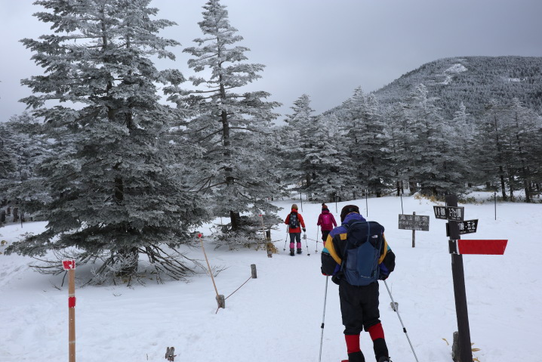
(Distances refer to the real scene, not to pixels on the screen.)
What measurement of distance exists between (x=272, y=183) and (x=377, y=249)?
11021 mm

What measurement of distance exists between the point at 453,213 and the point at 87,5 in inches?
386

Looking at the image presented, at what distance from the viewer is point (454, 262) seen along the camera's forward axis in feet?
15.1

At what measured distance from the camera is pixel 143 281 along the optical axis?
9.79 metres

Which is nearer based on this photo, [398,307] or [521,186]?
[398,307]

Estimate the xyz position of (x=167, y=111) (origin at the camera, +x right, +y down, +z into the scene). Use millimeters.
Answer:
(-3031, -2042, 9276)

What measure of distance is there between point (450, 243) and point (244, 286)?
6533mm

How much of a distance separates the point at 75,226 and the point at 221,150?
7.08 metres

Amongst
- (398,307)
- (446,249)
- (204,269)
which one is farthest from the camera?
(446,249)

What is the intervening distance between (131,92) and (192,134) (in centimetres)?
617

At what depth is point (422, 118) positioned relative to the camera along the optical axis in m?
31.2

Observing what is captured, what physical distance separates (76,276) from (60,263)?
0.74m

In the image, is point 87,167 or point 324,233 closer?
point 87,167

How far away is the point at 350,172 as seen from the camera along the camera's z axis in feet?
119

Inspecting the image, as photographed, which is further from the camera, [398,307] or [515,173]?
[515,173]

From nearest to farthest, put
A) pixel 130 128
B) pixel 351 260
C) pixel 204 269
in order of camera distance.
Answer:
pixel 351 260 < pixel 130 128 < pixel 204 269

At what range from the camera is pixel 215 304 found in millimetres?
7922

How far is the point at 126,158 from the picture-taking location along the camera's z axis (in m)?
8.67

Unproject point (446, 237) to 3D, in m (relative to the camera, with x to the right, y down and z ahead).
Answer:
(8.65, 2.79, 15.54)

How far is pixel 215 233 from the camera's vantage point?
1734 centimetres

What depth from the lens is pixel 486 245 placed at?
4.29 metres

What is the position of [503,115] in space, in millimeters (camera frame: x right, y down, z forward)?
(22207, -6281, 30163)

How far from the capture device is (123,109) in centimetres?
906
